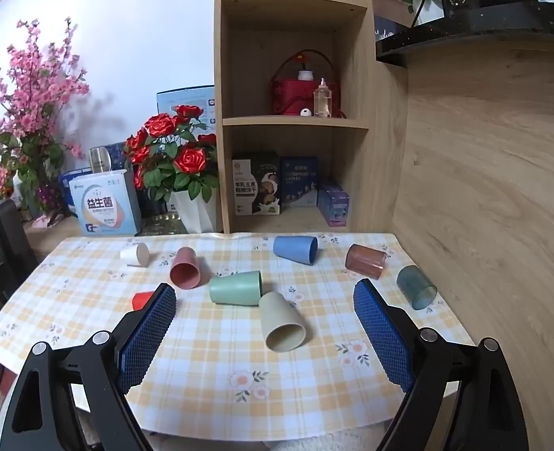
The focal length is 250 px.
Pixel x=169, y=204 — depth? Answer in a sentence.
=> Its depth is about 96.4 cm.
Pixel x=215, y=224 — depth? Answer in a sentence.
=> Its depth is about 76.1 cm.
Pixel x=383, y=183 — depth? Answer in a sentence.
=> Its depth is about 70.8 cm.
Pixel x=353, y=77 — depth? Answer in a sentence.
=> Its depth is about 67.3 cm.
Pixel x=108, y=245 — depth? Answer in a sentence.
=> Its depth is about 67.9 cm.
Pixel x=325, y=418 — depth? Answer in a sentence.
=> Its depth is about 27.9 cm.
